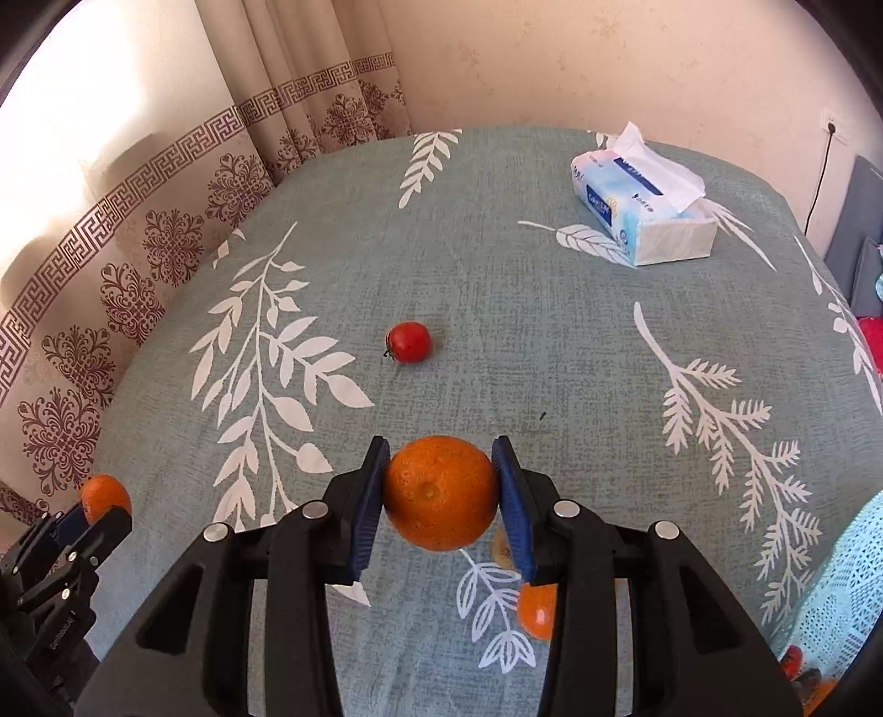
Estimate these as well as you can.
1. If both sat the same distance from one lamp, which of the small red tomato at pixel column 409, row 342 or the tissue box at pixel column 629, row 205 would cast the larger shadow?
the tissue box
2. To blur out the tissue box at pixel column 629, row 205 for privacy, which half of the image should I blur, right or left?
right
